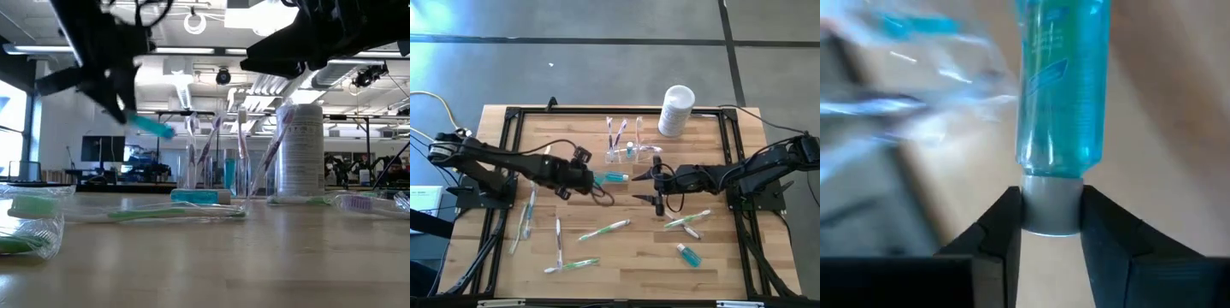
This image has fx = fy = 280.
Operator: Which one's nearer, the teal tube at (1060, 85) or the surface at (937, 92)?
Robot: the teal tube at (1060, 85)
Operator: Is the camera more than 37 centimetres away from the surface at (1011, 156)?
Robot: no
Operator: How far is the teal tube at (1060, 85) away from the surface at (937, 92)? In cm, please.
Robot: 25.4 centimetres
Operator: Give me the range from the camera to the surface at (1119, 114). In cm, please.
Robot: 20.5 centimetres
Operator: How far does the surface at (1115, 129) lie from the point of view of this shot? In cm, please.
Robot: 20.9 centimetres
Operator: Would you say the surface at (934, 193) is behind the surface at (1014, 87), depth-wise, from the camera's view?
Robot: yes
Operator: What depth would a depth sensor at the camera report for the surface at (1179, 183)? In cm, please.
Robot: 19.4 centimetres
